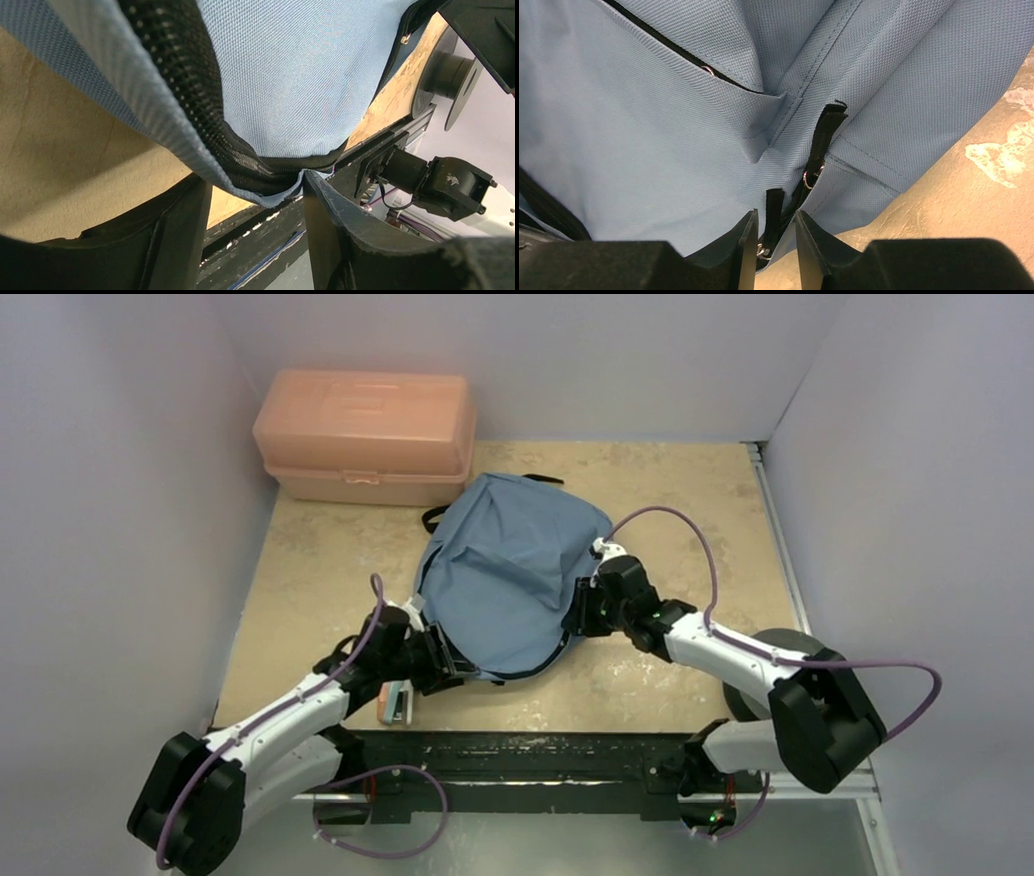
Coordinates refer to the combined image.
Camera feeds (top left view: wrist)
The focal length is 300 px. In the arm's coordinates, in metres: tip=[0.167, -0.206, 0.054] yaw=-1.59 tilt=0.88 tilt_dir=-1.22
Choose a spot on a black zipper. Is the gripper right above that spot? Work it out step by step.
Black zipper: at (175, 60)
Going straight down, the gripper lands at: (257, 173)
Error right in the picture ≈ -0.048 m
Error up in the picture ≈ 0.077 m
Picture right, in the arm's axes = (cos(yaw), sin(yaw)) = (cos(-1.59), sin(-1.59)) = (-0.019, -1.000)
Picture up, in the arm's axes = (-sin(yaw), cos(yaw)) = (1.000, -0.019)
Move = error right * picture right + error up * picture up = -0.048 * (-0.019, -1.000) + 0.077 * (1.000, -0.019) = (0.078, 0.047) m
Target = tip + move = (0.167, -0.206) + (0.078, 0.047) = (0.245, -0.159) m
Length of the move = sqrt(0.078^2 + 0.047^2) = 0.091 m
Lined up (within 0.02 m)? 0.091 >= 0.02, so no
